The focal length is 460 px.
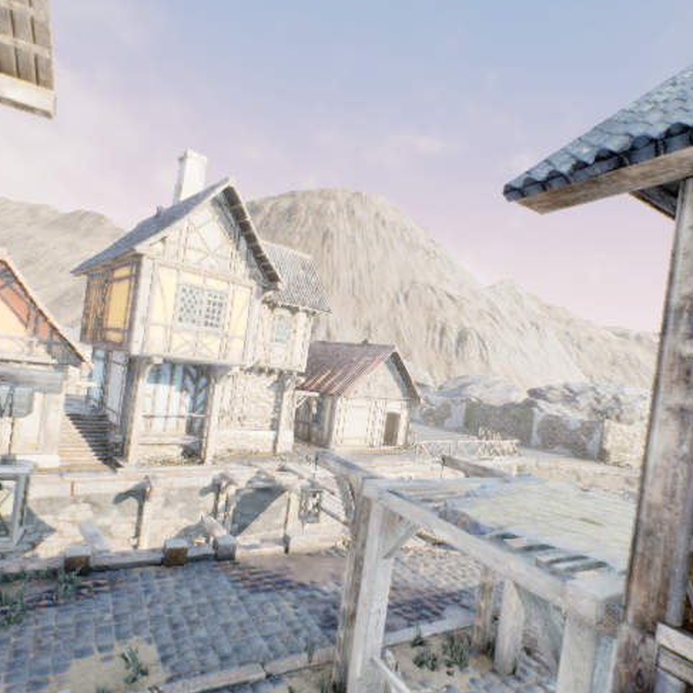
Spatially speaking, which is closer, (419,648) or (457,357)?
(419,648)

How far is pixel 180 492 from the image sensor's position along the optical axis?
15.6 m

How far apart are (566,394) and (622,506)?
4440 cm

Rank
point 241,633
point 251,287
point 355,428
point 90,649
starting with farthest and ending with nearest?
point 355,428
point 251,287
point 241,633
point 90,649

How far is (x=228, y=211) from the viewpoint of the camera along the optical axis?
16.3 meters

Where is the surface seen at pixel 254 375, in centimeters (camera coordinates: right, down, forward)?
(-422, 141, 2128)

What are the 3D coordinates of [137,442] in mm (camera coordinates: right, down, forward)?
(-7086, 3320, 15694)

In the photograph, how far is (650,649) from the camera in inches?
103

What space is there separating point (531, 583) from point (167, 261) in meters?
14.3

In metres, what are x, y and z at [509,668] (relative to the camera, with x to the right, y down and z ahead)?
(2.54, 5.00, 6.68)

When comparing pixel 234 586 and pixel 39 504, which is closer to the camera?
pixel 234 586

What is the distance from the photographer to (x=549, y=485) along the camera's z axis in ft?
20.6

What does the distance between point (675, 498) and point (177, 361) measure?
54.2ft

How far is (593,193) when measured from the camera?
3211mm

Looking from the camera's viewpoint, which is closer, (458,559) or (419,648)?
(419,648)

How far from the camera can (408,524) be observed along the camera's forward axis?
5078mm

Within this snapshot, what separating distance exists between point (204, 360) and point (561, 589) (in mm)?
14216

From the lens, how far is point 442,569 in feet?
34.0

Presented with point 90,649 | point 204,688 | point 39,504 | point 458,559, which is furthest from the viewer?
point 39,504

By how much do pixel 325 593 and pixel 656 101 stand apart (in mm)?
8852

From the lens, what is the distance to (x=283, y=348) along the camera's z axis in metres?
21.5

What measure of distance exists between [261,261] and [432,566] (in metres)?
11.6

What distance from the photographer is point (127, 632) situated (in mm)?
6777
